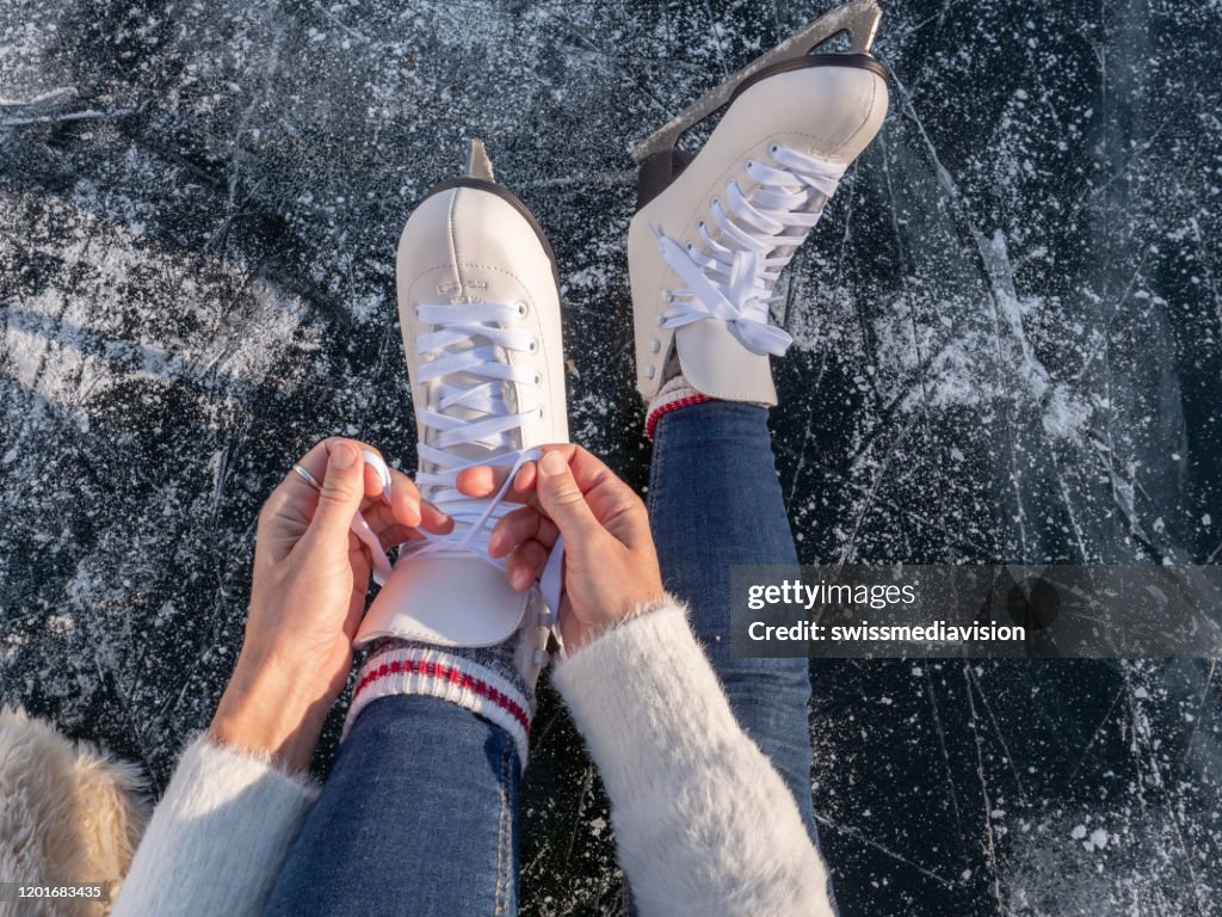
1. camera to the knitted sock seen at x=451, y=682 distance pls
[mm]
In this image, the depth of the knitted sock seen at x=451, y=682 is roughly 441 mm.
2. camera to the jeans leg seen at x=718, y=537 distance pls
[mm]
In this image, the depth of the jeans leg seen at x=718, y=537 is roughly 524 mm.
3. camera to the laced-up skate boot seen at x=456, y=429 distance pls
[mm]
In this image, the depth of the laced-up skate boot seen at x=456, y=429 is roughly 544 mm.
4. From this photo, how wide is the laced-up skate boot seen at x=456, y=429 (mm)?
The breadth of the laced-up skate boot seen at x=456, y=429 is about 86 mm.
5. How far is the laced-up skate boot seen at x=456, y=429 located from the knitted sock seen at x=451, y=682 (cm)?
The 3D distance between the laced-up skate boot seen at x=456, y=429 and the knitted sock seen at x=451, y=682 comes to 16.3 cm.
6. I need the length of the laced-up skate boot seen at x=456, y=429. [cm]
The longest measurement of the laced-up skate boot seen at x=456, y=429 is around 33.5 cm.
